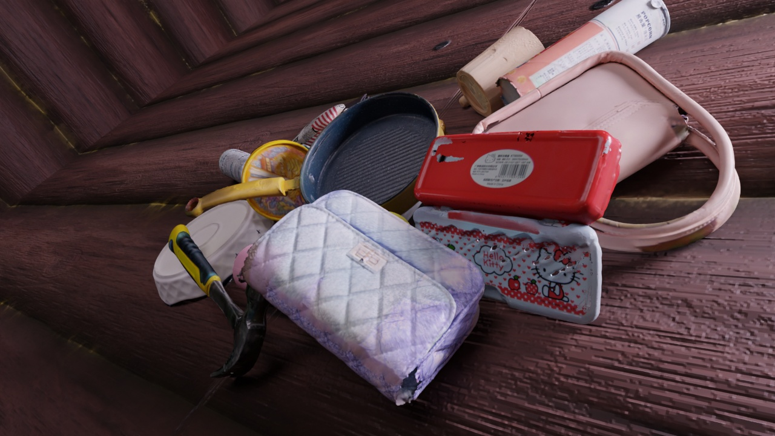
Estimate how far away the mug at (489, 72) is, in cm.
80.2
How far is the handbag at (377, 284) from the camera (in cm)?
49.2
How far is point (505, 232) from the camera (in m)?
0.463
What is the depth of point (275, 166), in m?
0.799
